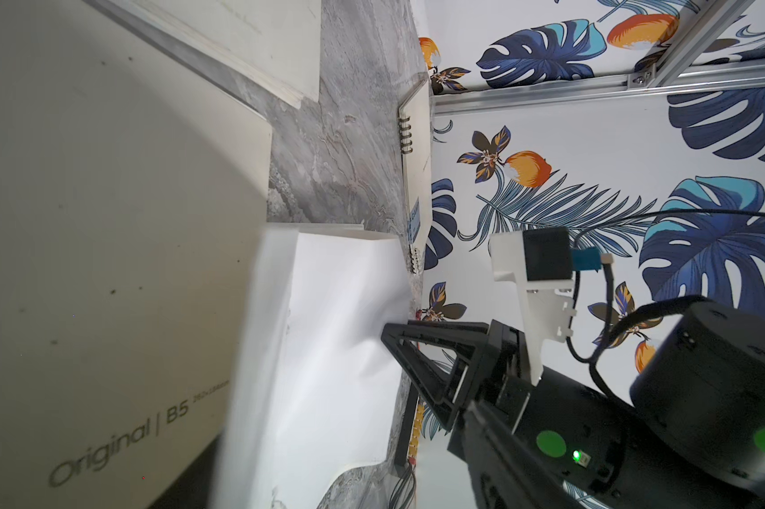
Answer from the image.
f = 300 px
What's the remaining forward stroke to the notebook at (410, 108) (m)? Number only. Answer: 0.392
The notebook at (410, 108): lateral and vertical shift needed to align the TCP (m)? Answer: 0.060 to the right; 0.068 up
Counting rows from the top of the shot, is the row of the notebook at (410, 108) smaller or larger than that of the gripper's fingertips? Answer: smaller
